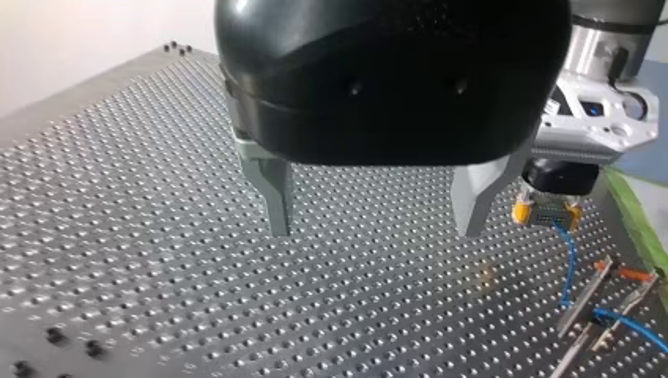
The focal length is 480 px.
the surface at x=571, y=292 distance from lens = 0.516 m
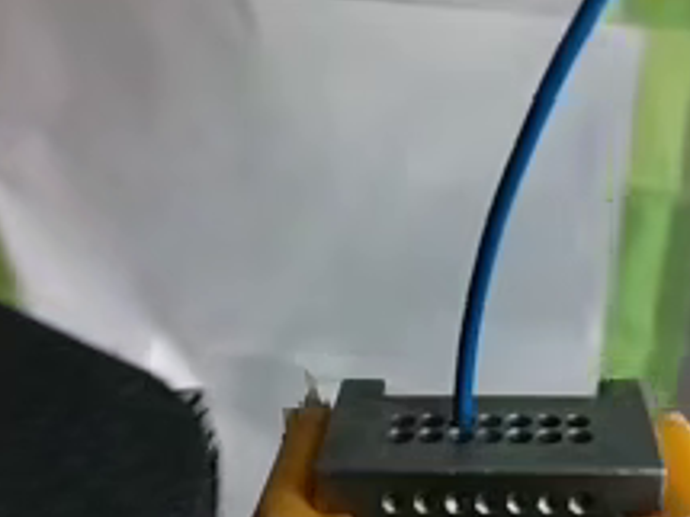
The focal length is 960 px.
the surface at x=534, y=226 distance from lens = 0.502 m
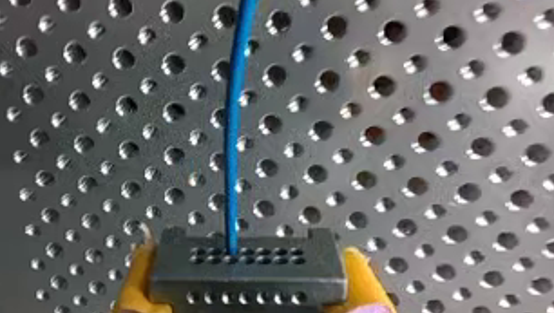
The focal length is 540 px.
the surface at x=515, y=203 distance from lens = 0.226 m
